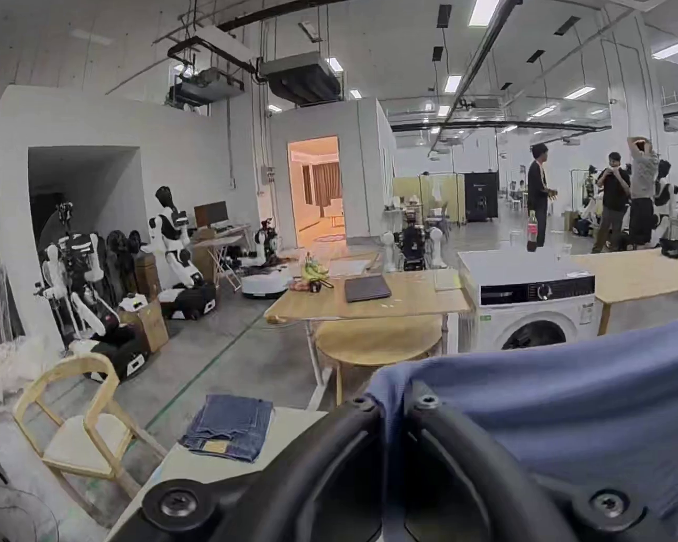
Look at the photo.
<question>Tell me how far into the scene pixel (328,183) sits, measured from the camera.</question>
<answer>About 648.0 centimeters.</answer>
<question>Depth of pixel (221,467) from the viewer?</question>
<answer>Somewhere near 70.5 centimeters.</answer>
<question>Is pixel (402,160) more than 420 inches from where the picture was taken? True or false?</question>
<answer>false</answer>
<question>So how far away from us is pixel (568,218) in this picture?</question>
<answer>It's about 516.3 centimeters away.</answer>
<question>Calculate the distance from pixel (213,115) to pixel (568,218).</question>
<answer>The distance is about 796.5 centimeters.</answer>
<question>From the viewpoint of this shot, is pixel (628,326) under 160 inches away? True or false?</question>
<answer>true</answer>
